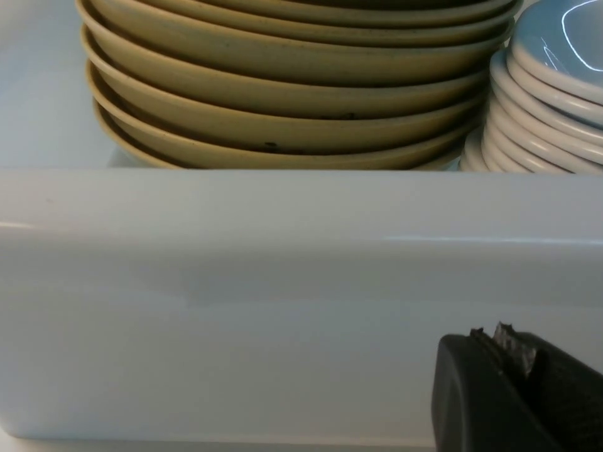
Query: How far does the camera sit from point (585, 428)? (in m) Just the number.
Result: 0.088
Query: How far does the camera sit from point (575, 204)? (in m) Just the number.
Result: 0.140
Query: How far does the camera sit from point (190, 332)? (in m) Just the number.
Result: 0.180
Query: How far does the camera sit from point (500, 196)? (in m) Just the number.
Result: 0.141
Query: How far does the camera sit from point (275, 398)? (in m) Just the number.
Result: 0.212
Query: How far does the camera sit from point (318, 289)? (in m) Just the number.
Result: 0.136
